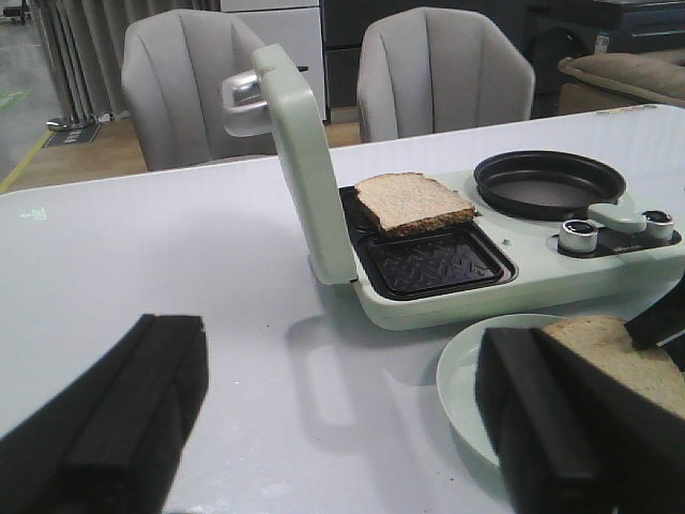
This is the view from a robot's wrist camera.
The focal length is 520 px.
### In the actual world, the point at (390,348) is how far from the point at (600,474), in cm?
41.6

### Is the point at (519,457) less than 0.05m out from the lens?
no

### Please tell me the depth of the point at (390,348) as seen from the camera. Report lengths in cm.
48.3

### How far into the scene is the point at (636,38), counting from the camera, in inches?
77.7

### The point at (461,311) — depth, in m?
0.464

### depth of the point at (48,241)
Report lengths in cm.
70.2

